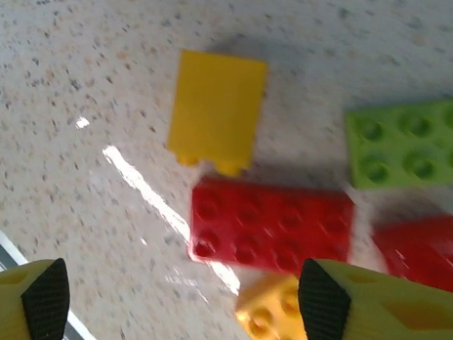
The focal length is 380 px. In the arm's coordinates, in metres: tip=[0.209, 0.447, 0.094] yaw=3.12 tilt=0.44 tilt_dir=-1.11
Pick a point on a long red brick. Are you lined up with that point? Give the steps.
Long red brick: at (269, 225)
Spot straight below the gripper: (216, 212)
Gap right in the picture ~ 0.021 m
Gap up in the picture ~ -0.005 m
Picture right, in the arm's axes = (cos(yaw), sin(yaw)) = (cos(3.12), sin(3.12)) = (-1.000, 0.022)
Picture up, in the arm's axes = (-sin(yaw), cos(yaw)) = (-0.022, -1.000)
Move = gap right * picture right + gap up * picture up = 0.021 * (-1.000, 0.022) + (-0.005) * (-0.022, -1.000) = (-0.021, 0.005) m
New position = tip + move = (0.209, 0.447) + (-0.021, 0.005) = (0.188, 0.452) m
Length of the move = sqrt((-0.021)**2 + 0.005**2) = 0.022 m
Lined up (within 0.02 m)? 0.022 >= 0.02, so no
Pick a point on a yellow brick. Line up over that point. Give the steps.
Yellow brick: at (216, 107)
Spot straight below the gripper: (216, 212)
Gap right in the picture ~ 0.002 m
Gap up in the picture ~ 0.041 m
Picture right, in the arm's axes = (cos(yaw), sin(yaw)) = (cos(3.12), sin(3.12)) = (-1.000, 0.022)
Picture up, in the arm's axes = (-sin(yaw), cos(yaw)) = (-0.022, -1.000)
Move = gap right * picture right + gap up * picture up = 0.002 * (-1.000, 0.022) + 0.041 * (-0.022, -1.000) = (-0.003, -0.041) m
New position = tip + move = (0.209, 0.447) + (-0.003, -0.041) = (0.206, 0.406) m
Length of the move = sqrt((-0.003)**2 + (-0.041)**2) = 0.041 m
Lined up before the move (within 0.02 m)? 0.041 >= 0.02, so no
